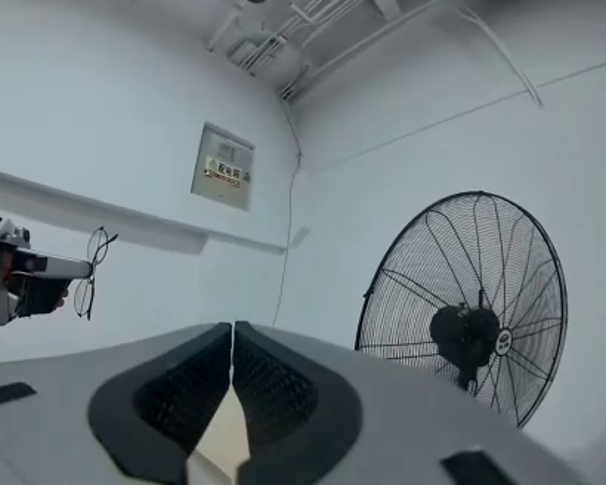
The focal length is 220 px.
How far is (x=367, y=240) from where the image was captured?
61.61 inches

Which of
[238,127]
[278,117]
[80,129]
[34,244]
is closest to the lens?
[34,244]

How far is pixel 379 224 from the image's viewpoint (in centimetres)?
152.7

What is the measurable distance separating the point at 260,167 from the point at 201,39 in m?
1.347

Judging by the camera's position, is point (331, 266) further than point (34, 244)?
Yes

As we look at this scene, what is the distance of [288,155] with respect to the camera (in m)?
1.986

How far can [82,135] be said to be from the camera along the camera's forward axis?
719 millimetres

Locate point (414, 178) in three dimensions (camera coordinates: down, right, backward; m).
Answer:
(-0.394, 0.736, -1.414)

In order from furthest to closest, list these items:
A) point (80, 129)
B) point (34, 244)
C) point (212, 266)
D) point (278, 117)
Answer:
point (278, 117) → point (212, 266) → point (80, 129) → point (34, 244)

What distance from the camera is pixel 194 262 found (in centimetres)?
135.4

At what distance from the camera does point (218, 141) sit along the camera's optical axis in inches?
56.71

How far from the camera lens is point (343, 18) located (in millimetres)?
1457

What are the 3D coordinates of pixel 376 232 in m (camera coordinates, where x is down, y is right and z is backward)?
(-0.059, 0.491, -1.532)

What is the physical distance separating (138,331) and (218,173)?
45.60 inches

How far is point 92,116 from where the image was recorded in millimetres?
754

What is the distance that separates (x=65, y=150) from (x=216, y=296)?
127.2cm

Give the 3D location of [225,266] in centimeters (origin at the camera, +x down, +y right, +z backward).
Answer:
(17.6, -52.2, -146.5)

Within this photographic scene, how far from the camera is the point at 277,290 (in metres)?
1.807

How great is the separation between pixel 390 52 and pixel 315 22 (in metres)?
0.679

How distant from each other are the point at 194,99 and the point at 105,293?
4.733ft

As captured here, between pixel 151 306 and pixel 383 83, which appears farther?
pixel 383 83

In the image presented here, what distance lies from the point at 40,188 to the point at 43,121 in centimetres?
37.4

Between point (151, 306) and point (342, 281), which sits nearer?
point (151, 306)
